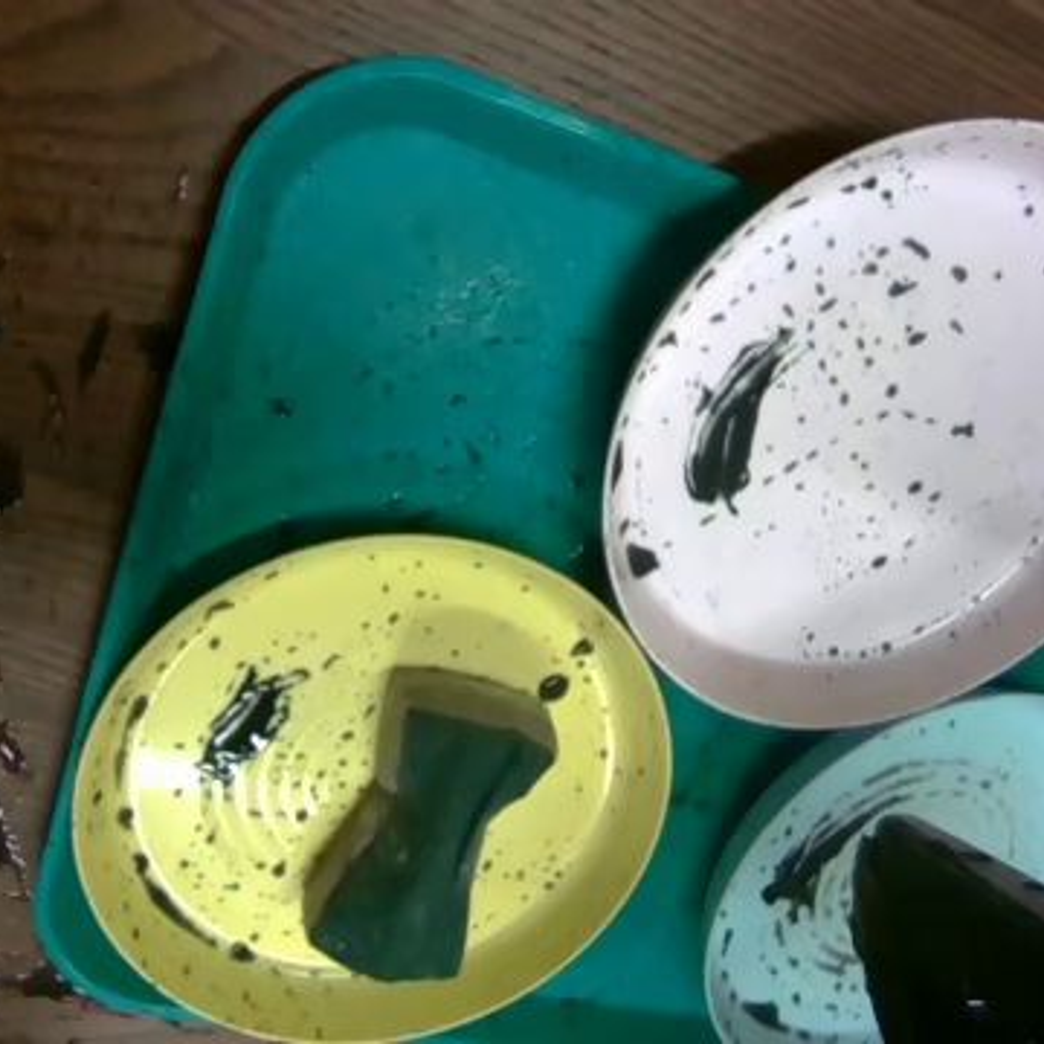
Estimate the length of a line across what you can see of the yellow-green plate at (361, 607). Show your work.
Actual size ≈ 18.7 cm
Edges: (76, 788), (668, 788)
Size in the image = 668 - 76 = 592 px
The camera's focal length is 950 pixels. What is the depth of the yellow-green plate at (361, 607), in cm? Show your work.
Depth = focal length × actual size / size in the image = 950 × 18.7 / 592 = 30.0 cm
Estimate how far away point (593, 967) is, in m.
0.358
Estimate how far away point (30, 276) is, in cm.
24.4
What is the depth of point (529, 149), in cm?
24.9
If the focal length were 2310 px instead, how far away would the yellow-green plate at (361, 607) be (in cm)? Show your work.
Depth = focal length × actual size / size in the image = 2310 × 18.7 / 592 = 73.0 cm
